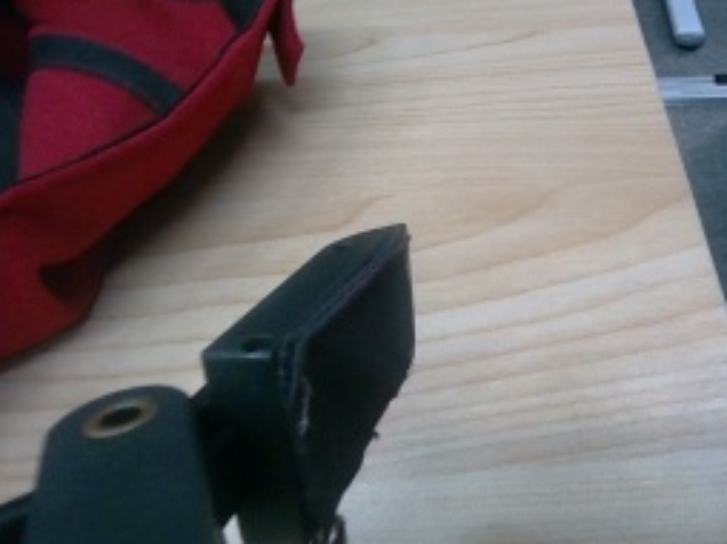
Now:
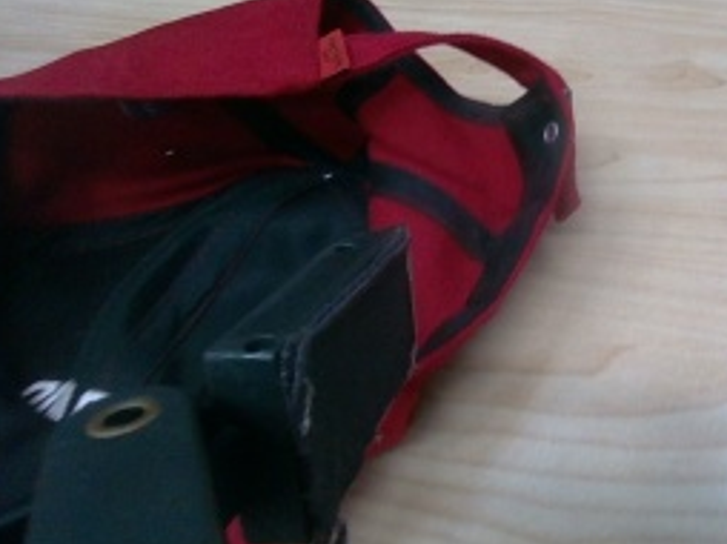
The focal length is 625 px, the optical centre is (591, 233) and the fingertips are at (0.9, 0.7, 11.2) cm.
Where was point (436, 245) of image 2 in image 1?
[115, 107]
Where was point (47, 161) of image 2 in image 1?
out of view
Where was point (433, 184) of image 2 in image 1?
[114, 51]
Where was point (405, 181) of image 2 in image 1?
[73, 50]
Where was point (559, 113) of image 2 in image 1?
out of view
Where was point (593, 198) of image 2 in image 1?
[346, 77]
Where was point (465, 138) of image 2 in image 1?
[164, 12]
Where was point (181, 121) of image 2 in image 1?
out of view
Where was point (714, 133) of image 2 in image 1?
[483, 11]
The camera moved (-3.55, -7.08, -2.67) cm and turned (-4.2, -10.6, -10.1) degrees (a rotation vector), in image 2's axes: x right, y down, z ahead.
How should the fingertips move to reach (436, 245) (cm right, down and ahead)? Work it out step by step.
In image 1: (115, 107)
Lens distortion: small
Corrected for the turn = (115, 107) rotated by (4.2, 10.6, 10.1) degrees = (298, 10)
Parallax in y = 10 - 245 = -235 px
Pixels from centre = 10 - 233 = -223 px
Depth = (focal length × move down - pixels from centre × move ahead) / parallax = (625 × (-7.08) - (-223) × (-2.67)) / (-235) = (-4425 - 595.41) / (-235) = -5020.41 / (-235) = 21.4 cm
Right of the camera = (x - centre x) × depth / focal length = (436 - 591) × 21.4 / 625 = -5.3 cm
Down from the camera = (y - centre y) × depth / focal length = (245 - 233) × 21.4 / 625 = 0.4 cm
Offset = (right, down, depth) - fingertips = (-5.3, 0.4, 21.4) - (0.9, 0.7, 11.2) = (-6.2, -0.3, 10.2) cm
If I closed now, would that point be between the fingertips? no
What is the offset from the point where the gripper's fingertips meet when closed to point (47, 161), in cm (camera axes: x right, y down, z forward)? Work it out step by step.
In image 1: out of view, so can't triangulate
Depth ≈ 23.2 cm
Right of the camera ≈ -20.4 cm
Down from the camera ≈ -2.7 cm
Offset = (right, down, depth) - fingertips = (-20.4, -2.7, 23.2) - (0.9, 0.7, 11.2) = (-21.3, -3.4, 12.0) cm
If I closed now, would that point be between the fingertips? no
